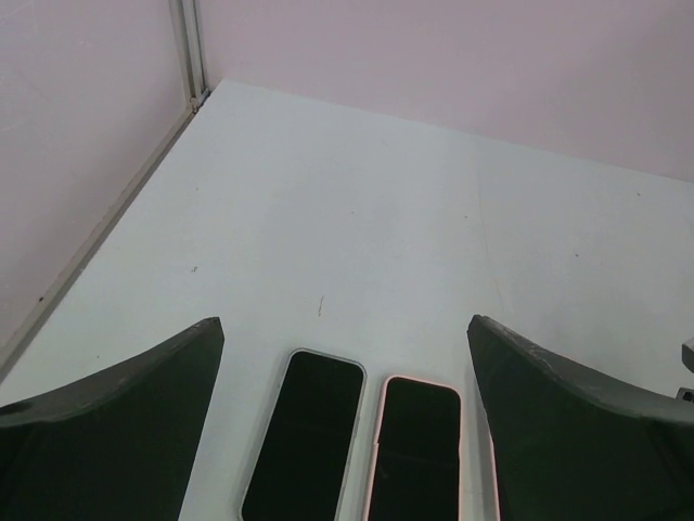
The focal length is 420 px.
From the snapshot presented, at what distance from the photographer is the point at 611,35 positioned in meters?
0.54

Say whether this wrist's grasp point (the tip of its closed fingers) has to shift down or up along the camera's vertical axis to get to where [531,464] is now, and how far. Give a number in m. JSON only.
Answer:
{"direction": "down", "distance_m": 0.028}

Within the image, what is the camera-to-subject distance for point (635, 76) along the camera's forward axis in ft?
1.89

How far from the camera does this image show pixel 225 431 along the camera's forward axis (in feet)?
1.16

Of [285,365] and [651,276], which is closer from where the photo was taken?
[285,365]

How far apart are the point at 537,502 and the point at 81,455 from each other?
0.305 ft

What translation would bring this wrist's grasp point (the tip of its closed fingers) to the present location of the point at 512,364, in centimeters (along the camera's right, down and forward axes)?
(4.3, 0.8, -4.2)

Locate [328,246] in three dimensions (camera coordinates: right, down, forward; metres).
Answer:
(-0.026, -0.020, 0.493)

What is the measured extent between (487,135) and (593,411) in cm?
67.2

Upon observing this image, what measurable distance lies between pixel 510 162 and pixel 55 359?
0.62 meters

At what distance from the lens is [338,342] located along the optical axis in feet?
1.38

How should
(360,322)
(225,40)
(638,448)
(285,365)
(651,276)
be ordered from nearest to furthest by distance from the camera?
(638,448)
(285,365)
(360,322)
(651,276)
(225,40)

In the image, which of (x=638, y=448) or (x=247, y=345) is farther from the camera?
(x=247, y=345)

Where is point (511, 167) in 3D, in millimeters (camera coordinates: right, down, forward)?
(243, -146, 639)

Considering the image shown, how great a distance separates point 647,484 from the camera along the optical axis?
0.199 ft

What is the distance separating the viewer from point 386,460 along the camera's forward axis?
1.147ft

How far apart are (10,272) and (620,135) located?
0.80m

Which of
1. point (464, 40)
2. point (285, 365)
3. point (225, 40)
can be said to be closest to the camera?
point (285, 365)

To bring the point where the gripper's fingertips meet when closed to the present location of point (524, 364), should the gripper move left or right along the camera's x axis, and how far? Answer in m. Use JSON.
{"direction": "right", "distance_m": 0.043}

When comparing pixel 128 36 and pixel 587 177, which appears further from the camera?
pixel 587 177

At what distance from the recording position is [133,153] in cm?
56.0

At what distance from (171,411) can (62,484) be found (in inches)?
1.54

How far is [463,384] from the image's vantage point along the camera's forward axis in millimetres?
411

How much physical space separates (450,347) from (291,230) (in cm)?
22.3

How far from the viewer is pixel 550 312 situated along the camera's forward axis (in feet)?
1.58

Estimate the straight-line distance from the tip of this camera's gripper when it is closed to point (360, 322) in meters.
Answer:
0.29

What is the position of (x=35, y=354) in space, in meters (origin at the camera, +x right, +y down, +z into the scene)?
(-0.276, 0.079, 0.367)
